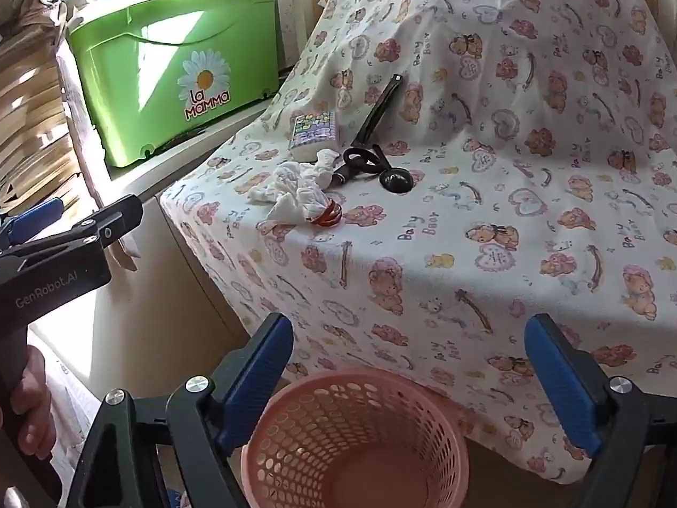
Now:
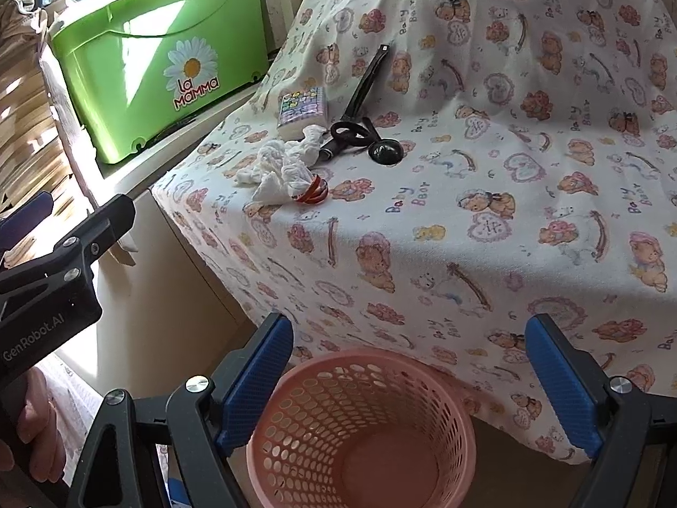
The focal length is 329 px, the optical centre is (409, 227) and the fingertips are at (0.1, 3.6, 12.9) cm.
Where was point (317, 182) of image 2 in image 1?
[332, 206]
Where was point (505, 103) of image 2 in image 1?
[510, 138]
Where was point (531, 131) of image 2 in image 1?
[534, 167]
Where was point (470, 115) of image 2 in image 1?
[477, 149]
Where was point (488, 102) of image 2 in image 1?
[494, 137]
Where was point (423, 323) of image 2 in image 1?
[426, 345]
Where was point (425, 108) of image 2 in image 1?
[434, 139]
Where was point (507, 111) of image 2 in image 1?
[512, 147]
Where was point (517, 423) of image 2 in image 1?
[509, 444]
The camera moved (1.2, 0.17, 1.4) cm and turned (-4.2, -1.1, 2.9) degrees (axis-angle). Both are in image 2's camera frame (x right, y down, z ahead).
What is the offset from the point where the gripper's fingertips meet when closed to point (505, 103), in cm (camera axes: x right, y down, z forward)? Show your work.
Same point in image 1: (510, 138)
Lens distortion: small
With the camera's turn undone = (510, 138) rotated by (4.2, 1.1, -2.9) degrees = (514, 106)
Parallax in x = 514 - 505 = 9 px, too small to triangulate
Estimated depth ≈ 30.8 cm
Right of the camera ≈ 9.8 cm
Down from the camera ≈ -12.6 cm
From the fingertips = (right, down, depth) - fingertips = (9.8, -12.6, 30.8) - (0.1, 3.6, 12.9) = (9.7, -16.2, 17.9) cm
Between the fingers? no
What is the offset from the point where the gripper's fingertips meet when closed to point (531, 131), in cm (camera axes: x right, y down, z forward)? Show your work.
Same point in image 1: (534, 167)
Lens distortion: small
With the camera's turn undone = (534, 167) rotated by (4.2, 1.1, -2.9) degrees = (540, 135)
Parallax in x = 540 - 531 = 9 px, too small to triangulate
Estimated depth ≈ 29.2 cm
Right of the camera ≈ 11.7 cm
Down from the camera ≈ -9.2 cm
From the fingertips = (right, down, depth) - fingertips = (11.7, -9.2, 29.2) - (0.1, 3.6, 12.9) = (11.6, -12.8, 16.3) cm
Between the fingers? no
